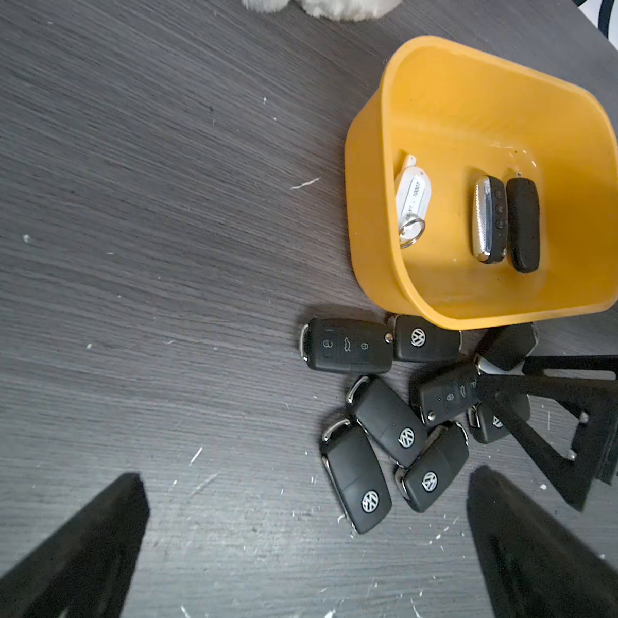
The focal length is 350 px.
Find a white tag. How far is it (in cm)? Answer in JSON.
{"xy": [413, 194], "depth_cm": 24.8}
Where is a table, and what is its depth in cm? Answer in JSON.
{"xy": [67, 267], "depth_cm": 18.0}
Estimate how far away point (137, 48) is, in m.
0.200
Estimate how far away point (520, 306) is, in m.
0.295
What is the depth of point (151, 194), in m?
0.199
